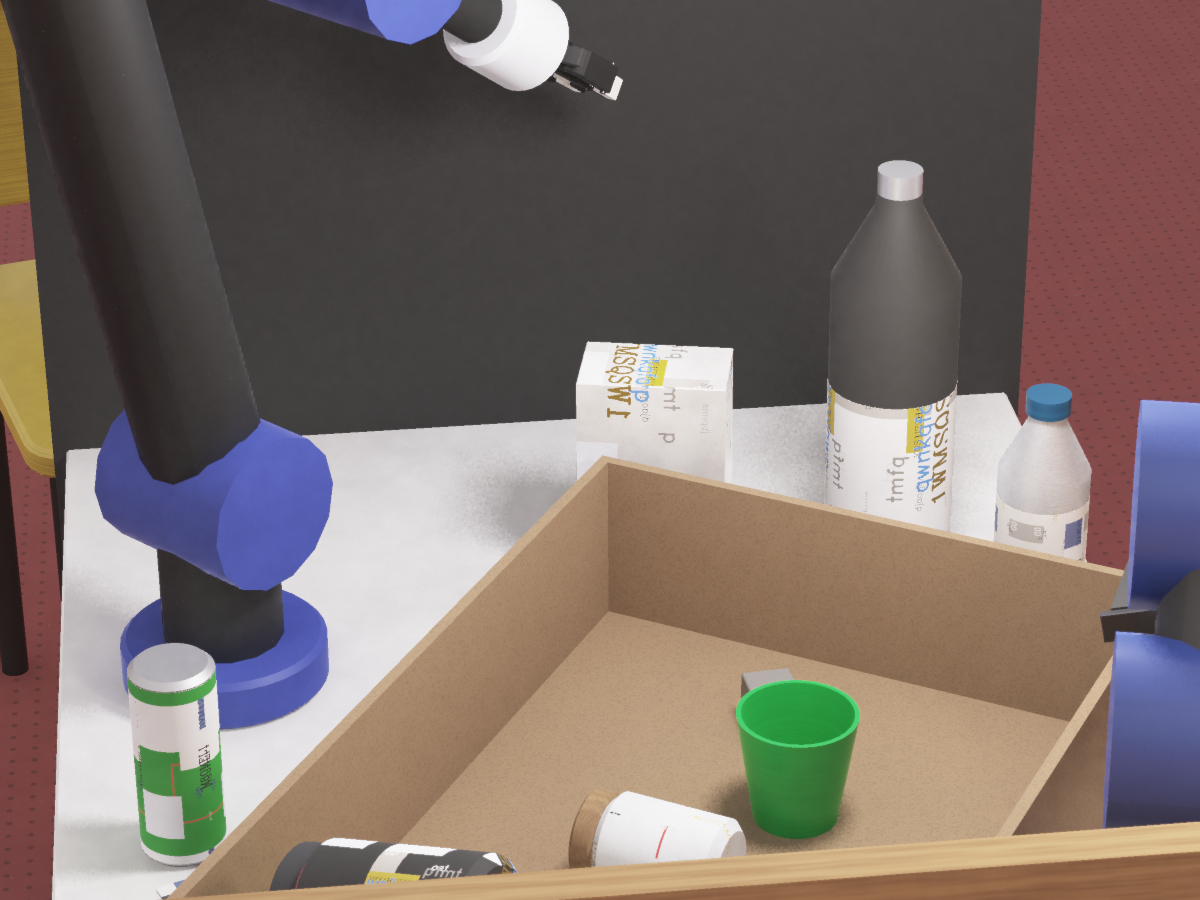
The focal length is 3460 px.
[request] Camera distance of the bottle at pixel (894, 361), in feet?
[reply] Approximately 7.6 feet.
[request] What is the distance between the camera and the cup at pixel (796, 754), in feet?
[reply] Approximately 6.9 feet.
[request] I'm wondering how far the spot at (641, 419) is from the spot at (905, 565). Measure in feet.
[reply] Approximately 0.7 feet.
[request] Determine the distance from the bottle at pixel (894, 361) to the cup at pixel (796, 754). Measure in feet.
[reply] Approximately 1.1 feet.
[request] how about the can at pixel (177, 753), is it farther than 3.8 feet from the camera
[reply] Yes.
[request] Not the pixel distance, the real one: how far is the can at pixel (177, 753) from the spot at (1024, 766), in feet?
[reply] Approximately 1.8 feet.
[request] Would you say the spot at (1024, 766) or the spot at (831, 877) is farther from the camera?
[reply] The spot at (1024, 766).
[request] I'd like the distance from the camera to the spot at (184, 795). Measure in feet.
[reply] Approximately 6.9 feet.
